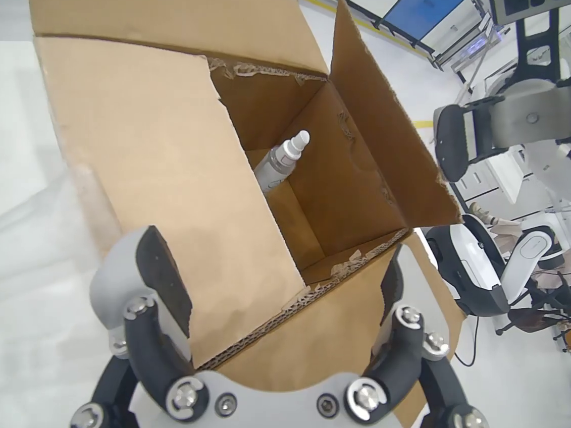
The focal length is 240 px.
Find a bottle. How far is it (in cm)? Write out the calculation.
Pixel: (281, 157)
Edge pixels: (272, 148), (292, 171)
Size in pixels = √((292 − 272)² + (171 − 148)²) = 30 px
True size ≈ 3.7 cm
Distance = focal length × true size / size in pixels = 240 × 3.7 / 30 = 29.6 cm
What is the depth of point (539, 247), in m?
1.327
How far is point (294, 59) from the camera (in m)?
0.277
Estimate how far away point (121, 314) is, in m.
0.081
